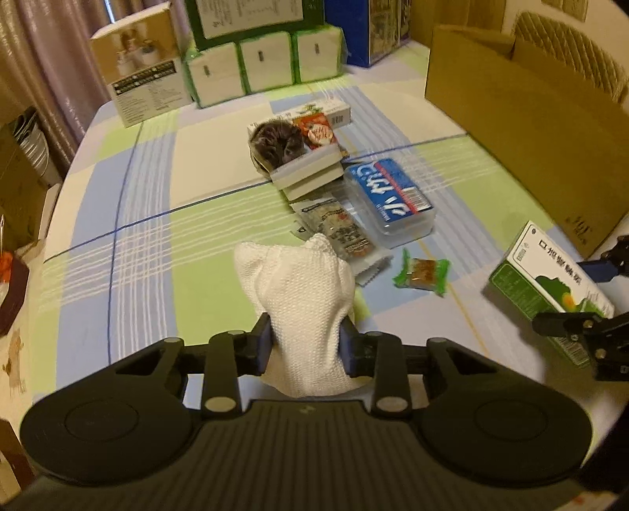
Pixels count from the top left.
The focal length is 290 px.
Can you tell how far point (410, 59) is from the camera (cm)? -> Point (410, 59) sits about 49.5cm away.
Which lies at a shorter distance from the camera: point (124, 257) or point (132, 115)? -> Point (124, 257), by the look of it.
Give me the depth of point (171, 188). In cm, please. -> Looks like 30.8cm.
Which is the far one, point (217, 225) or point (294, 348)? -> Point (217, 225) is more distant.
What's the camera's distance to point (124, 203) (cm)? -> Roughly 30.3cm from the viewpoint.
